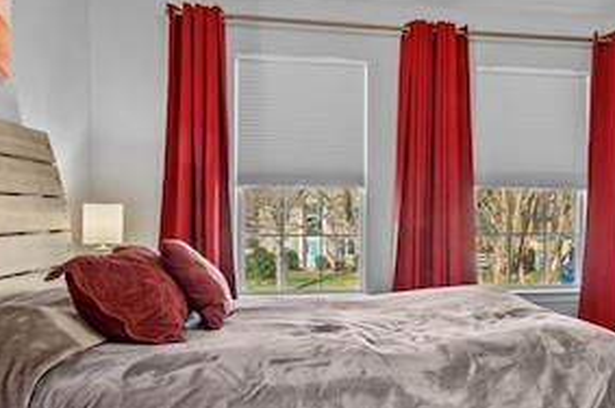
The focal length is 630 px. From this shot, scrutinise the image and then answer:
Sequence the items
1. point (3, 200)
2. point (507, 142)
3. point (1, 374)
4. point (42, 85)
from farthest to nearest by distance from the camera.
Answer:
point (507, 142) → point (42, 85) → point (3, 200) → point (1, 374)

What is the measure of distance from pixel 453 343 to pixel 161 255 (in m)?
1.19

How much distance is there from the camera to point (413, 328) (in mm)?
2059

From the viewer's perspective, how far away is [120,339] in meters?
1.92

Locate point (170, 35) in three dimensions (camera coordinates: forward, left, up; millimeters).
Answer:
(4174, 796, 1032)

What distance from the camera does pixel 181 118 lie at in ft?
13.5

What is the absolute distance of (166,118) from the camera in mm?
4212

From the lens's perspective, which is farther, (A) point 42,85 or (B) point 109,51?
(B) point 109,51

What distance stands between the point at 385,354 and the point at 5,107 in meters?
2.16

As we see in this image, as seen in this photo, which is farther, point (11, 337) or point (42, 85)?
point (42, 85)

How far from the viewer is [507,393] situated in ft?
5.21

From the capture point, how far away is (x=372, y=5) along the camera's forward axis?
424 cm

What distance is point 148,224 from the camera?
4.27 metres

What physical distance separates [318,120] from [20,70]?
68.1 inches

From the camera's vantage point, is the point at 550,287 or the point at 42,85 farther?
the point at 550,287

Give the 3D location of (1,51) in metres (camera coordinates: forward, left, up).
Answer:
(2.91, 1.21, 0.62)

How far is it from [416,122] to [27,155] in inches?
86.3

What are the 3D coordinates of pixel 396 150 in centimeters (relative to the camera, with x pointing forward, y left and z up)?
(418, -62, 35)

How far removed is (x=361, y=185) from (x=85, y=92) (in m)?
1.76

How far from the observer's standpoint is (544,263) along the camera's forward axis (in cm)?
435

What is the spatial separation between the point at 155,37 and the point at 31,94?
1147mm

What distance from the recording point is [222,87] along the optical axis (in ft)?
13.6

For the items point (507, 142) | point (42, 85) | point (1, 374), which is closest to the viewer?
point (1, 374)
